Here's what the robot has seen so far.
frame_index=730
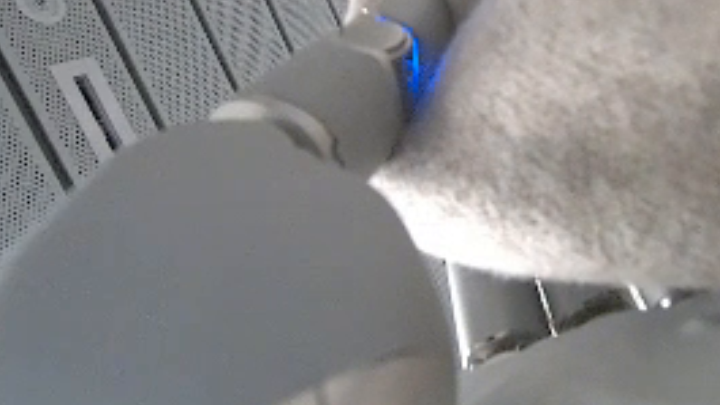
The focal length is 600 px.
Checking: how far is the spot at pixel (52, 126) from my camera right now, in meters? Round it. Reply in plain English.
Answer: It's 1.3 m away.
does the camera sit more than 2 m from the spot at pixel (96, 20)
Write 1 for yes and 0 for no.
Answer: 0
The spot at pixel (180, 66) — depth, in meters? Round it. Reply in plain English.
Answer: Approximately 1.4 m.
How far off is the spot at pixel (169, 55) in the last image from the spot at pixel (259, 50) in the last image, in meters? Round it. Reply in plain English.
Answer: Close to 0.2 m.
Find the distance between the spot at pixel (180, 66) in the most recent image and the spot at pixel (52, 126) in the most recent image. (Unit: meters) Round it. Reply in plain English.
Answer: They're about 0.3 m apart.
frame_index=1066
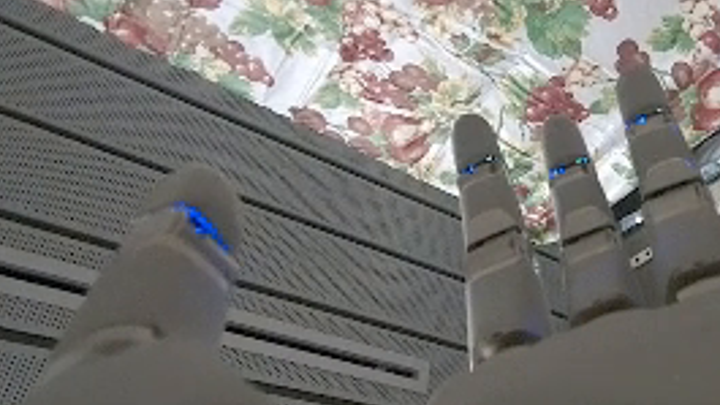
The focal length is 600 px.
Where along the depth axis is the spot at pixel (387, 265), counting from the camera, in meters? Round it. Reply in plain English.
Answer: The spot at pixel (387, 265) sits about 1.7 m away.
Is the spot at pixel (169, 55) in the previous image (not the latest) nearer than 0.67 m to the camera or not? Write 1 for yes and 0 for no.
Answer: 0
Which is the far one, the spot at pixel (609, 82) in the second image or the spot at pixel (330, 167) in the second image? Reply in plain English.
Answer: The spot at pixel (330, 167) in the second image sits farther back.
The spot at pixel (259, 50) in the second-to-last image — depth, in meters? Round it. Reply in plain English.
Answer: 1.6 m, roughly.
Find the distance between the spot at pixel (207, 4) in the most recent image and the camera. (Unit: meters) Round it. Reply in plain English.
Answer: The camera is 0.7 m from the spot at pixel (207, 4) in the most recent image.
